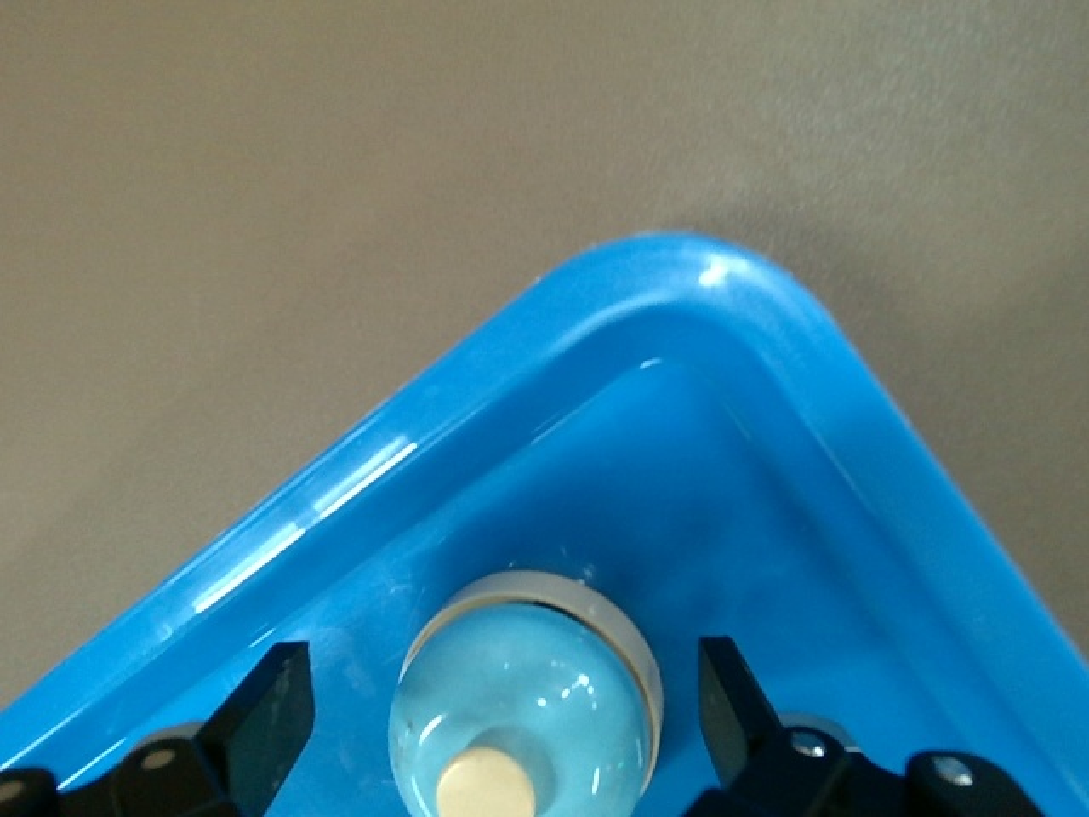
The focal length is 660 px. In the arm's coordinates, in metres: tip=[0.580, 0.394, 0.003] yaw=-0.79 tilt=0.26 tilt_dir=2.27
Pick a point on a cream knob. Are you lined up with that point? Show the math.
Cream knob: at (485, 785)
Going straight down, the gripper lands at: (504, 650)
Error right in the image ≈ 0.009 m, ignoring height (the point only appears left of the landing spot because of the viewpoint)
Error up in the image ≈ -0.010 m
Image right, in the arm's axes = (cos(yaw), sin(yaw)) = (cos(-0.79), sin(-0.79)) = (0.704, -0.710)
Image up, in the arm's axes = (-sin(yaw), cos(yaw)) = (0.710, 0.704)
Move = error right * image right + error up * image up = 0.009 * (0.704, -0.710) + (-0.010) * (0.710, 0.704) = (-0.001, -0.013) m
Goal = tip + move = (0.580, 0.394) + (-0.001, -0.013) = (0.579, 0.381) m
Distance to move = sqrt((-0.001)^2 + (-0.013)^2) = 0.013 m
Lined up (within 0.02 m)? 0.013 < 0.02, so yes
